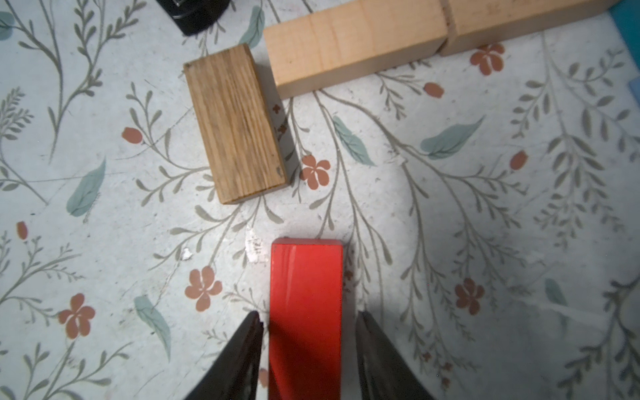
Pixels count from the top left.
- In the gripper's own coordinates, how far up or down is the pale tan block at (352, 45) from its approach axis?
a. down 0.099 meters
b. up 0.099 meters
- b
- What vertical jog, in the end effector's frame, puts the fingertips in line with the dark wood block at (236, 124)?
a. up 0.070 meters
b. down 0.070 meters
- a
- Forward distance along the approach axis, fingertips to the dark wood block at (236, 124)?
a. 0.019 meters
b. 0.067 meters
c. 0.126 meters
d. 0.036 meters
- d
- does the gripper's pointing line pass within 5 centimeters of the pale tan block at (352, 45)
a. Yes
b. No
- b
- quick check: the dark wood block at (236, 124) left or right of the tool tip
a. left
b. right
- a
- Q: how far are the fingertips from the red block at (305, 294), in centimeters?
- 1.7 centimeters.
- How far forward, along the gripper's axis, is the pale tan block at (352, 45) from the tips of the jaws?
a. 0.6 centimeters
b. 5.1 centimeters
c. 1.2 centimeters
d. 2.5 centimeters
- b
